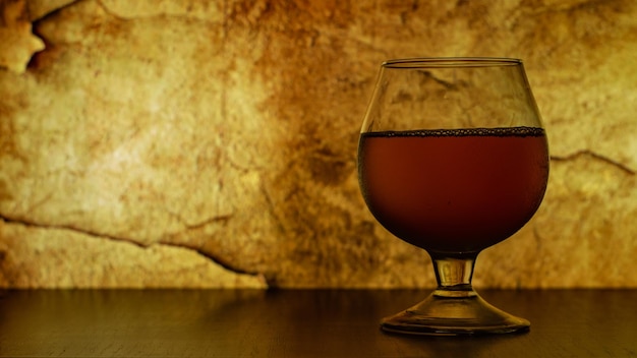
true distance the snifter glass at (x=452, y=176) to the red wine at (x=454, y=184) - 4 mm.
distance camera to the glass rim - 696 mm.
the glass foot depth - 673 mm.
